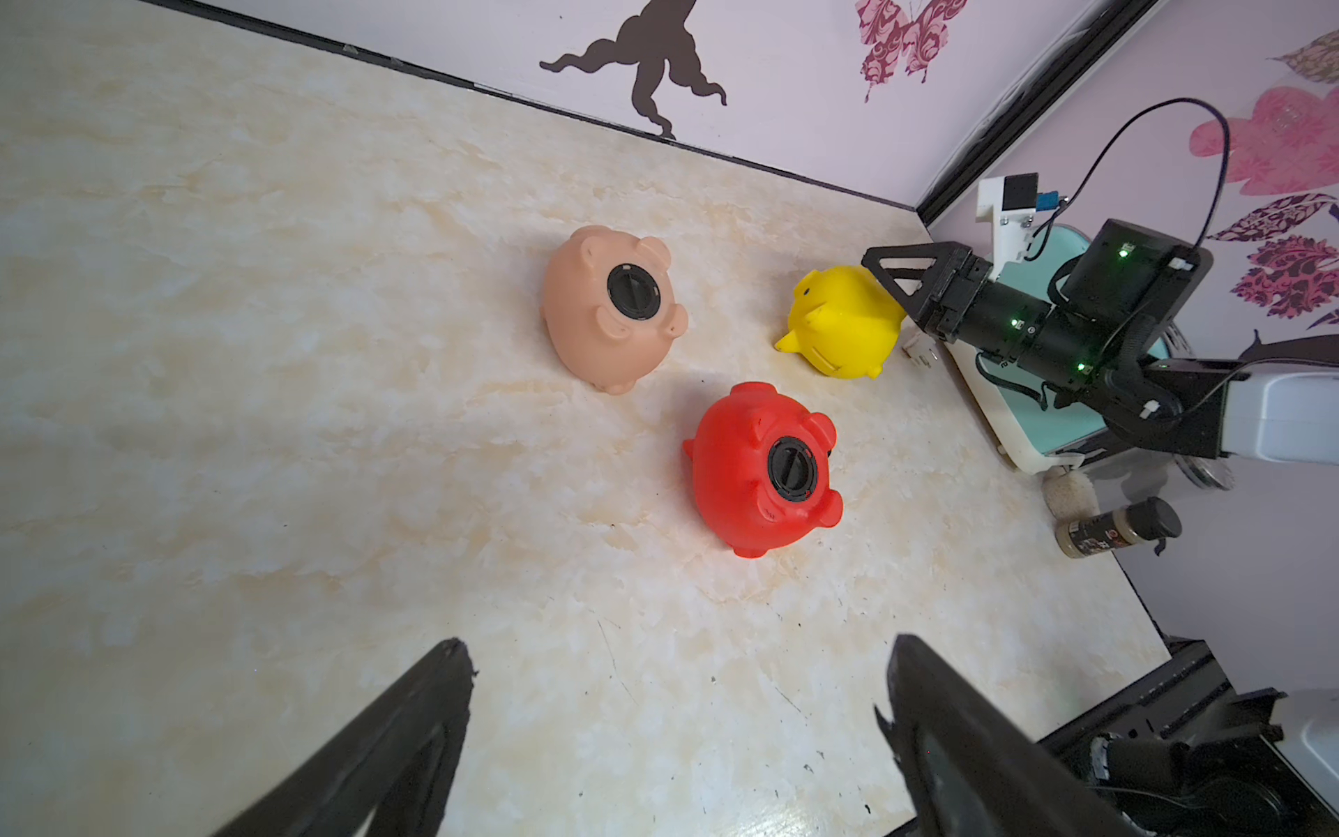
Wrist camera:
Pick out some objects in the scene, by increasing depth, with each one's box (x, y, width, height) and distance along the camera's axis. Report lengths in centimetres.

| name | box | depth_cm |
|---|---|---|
| red piggy bank | [684, 382, 159, 177] | 31.9 |
| pink piggy bank | [542, 226, 146, 169] | 32.9 |
| yellow piggy bank | [776, 266, 129, 113] | 44.9 |

